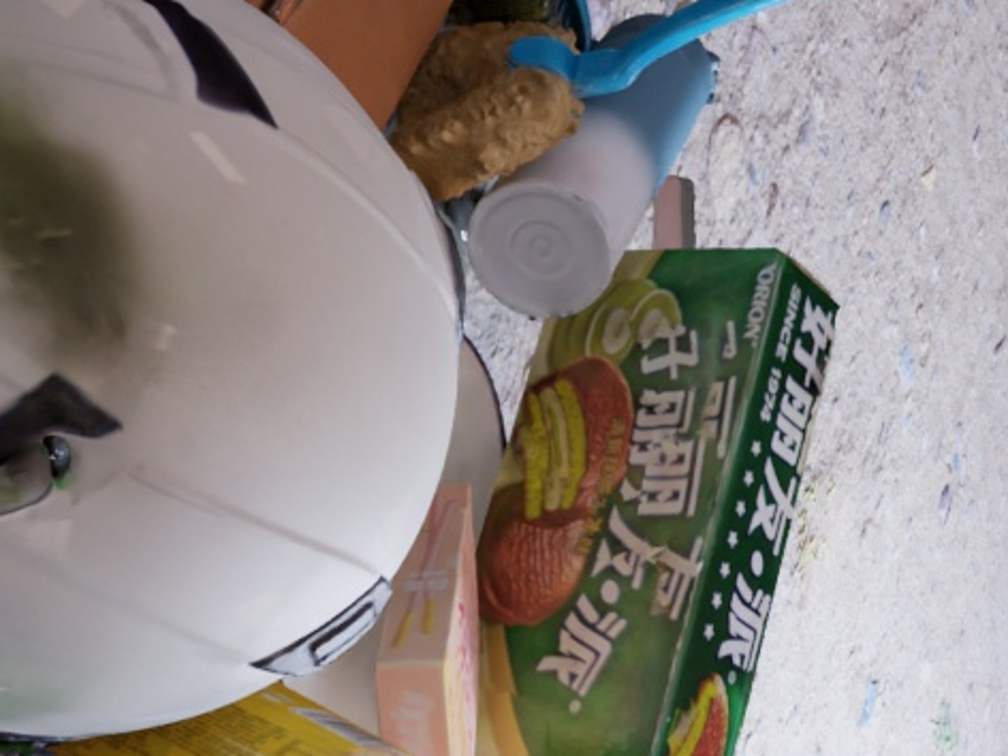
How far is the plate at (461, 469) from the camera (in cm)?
80.8
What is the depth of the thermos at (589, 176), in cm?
89.4
